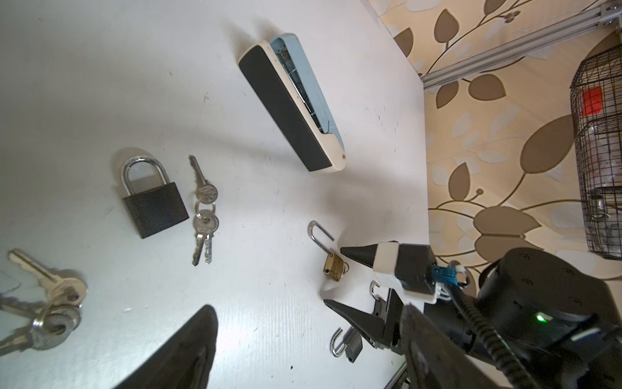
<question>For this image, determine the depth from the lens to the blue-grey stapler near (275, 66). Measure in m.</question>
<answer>The distance between the lens and the blue-grey stapler near (275, 66) is 0.200 m.</answer>
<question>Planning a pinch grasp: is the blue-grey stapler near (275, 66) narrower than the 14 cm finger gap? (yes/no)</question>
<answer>Yes</answer>
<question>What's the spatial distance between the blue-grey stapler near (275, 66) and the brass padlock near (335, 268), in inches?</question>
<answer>The Euclidean distance from the blue-grey stapler near (275, 66) to the brass padlock near (335, 268) measures 9.2 in.</answer>
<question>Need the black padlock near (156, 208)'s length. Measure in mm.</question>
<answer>The physical length of the black padlock near (156, 208) comes to roughly 51 mm.</answer>
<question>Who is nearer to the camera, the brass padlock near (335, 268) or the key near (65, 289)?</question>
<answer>Between the brass padlock near (335, 268) and the key near (65, 289), the lens is nearest to the key.</answer>
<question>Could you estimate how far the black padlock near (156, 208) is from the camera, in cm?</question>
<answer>The black padlock near (156, 208) appears at a camera distance of 15.1 cm.</answer>
